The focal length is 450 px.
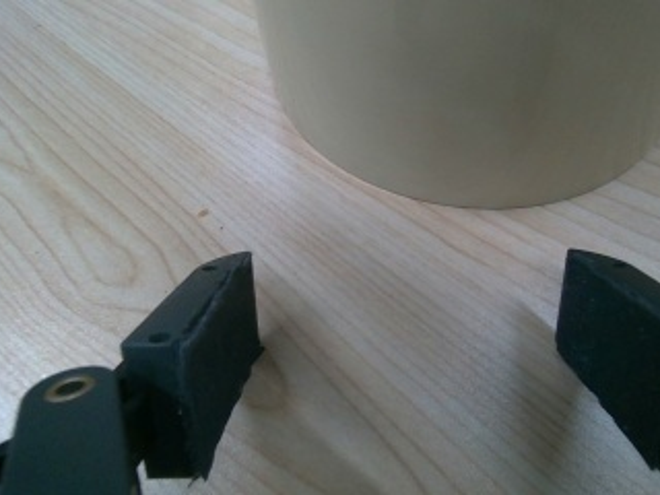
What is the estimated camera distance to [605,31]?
2.90 inches

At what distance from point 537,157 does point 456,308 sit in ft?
0.132

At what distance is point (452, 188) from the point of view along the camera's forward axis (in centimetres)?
11.4

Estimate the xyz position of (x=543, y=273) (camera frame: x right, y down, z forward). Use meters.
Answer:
(0.054, 0.007, 0.109)

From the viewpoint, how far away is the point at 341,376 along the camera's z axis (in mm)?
100

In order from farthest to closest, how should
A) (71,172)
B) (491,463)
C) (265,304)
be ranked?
(71,172) > (265,304) > (491,463)

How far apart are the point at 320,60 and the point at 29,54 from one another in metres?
0.122

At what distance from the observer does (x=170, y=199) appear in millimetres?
129

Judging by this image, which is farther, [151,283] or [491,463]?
[151,283]

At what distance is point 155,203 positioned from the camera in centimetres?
12.8

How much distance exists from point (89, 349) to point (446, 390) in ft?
0.269

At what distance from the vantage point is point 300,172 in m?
0.130

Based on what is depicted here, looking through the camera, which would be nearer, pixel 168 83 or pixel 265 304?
pixel 265 304

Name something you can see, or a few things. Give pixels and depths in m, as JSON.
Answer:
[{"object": "cream pot", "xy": [510, 93], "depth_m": 0.086}]

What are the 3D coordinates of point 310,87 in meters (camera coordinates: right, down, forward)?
(-0.005, -0.041, 0.114)

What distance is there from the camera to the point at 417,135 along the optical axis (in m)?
0.102

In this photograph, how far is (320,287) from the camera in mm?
112

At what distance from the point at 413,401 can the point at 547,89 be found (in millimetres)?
70
